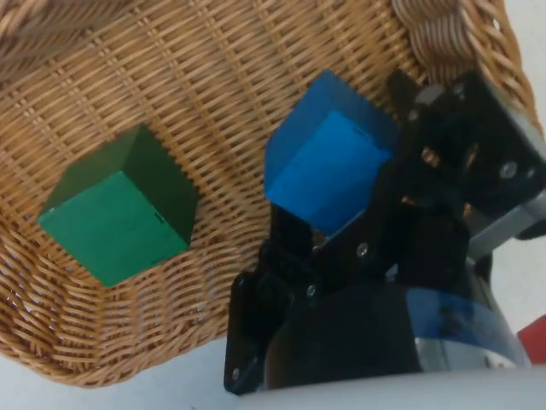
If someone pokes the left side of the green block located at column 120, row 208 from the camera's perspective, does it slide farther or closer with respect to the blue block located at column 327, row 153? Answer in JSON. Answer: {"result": "closer"}
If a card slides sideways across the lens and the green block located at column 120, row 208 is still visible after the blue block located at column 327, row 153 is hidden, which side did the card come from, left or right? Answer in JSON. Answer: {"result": "right"}
